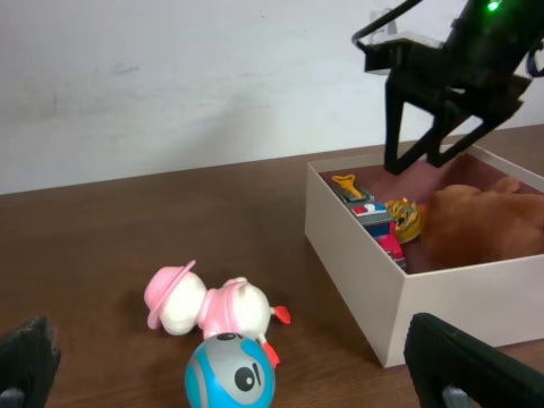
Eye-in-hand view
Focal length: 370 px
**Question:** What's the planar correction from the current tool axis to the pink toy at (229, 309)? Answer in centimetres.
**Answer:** 0.4 centimetres to the left, then 12.6 centimetres down

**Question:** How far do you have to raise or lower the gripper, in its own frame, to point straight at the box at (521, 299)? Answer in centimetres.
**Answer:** 10.1 centimetres down

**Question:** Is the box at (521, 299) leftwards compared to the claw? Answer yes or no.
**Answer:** no

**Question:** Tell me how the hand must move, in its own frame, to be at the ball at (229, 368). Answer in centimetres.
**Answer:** 0.3 centimetres to the left, then 11.3 centimetres down, then 8.4 centimetres forward

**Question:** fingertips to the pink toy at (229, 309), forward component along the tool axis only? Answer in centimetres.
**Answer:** 14.9 centimetres

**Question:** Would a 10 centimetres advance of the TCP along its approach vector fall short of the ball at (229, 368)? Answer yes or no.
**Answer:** no

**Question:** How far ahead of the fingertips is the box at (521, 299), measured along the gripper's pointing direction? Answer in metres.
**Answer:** 0.131 metres

